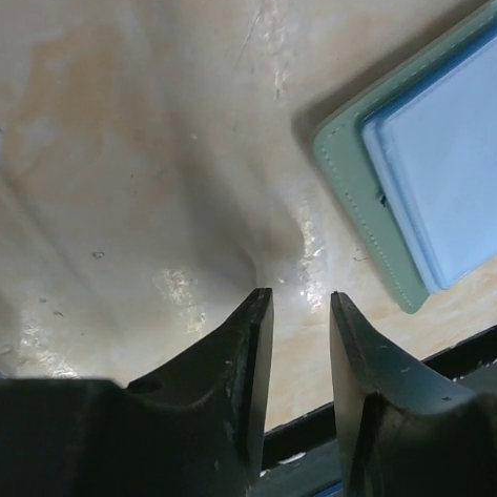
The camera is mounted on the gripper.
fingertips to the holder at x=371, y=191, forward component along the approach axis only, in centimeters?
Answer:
2.4cm
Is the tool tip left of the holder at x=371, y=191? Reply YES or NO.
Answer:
YES
